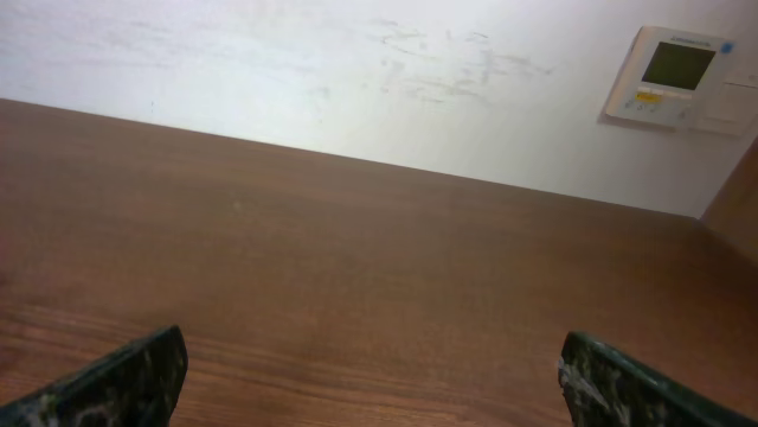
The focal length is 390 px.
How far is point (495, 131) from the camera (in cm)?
59.3
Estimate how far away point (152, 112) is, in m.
0.601
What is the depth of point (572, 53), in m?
0.530
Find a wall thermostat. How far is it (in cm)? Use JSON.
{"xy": [672, 75], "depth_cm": 52.7}
